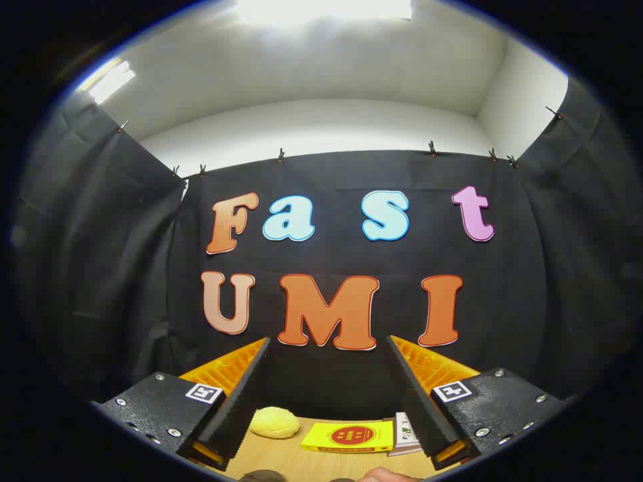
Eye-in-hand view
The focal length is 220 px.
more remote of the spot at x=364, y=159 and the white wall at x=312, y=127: The white wall at x=312, y=127.
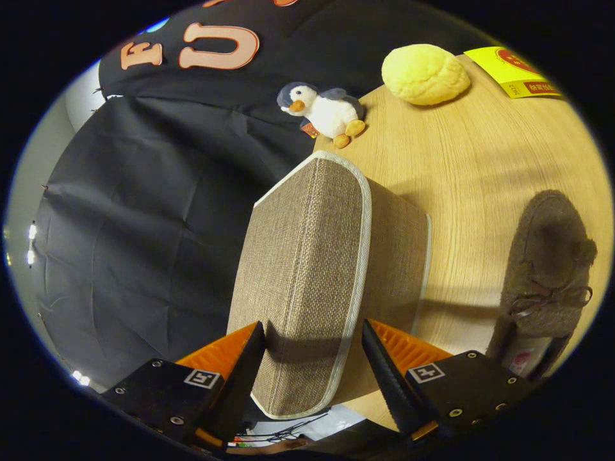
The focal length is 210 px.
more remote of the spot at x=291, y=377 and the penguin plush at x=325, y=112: The penguin plush at x=325, y=112.
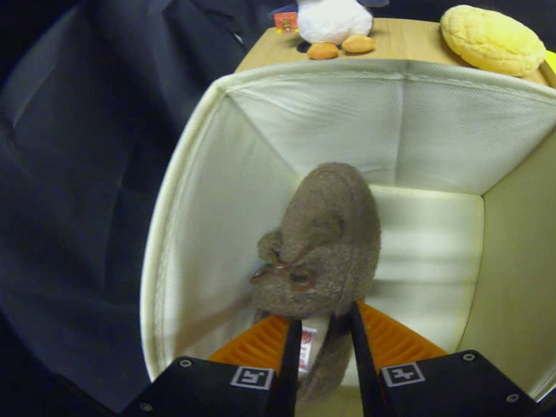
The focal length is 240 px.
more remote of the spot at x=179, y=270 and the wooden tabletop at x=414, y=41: The wooden tabletop at x=414, y=41.
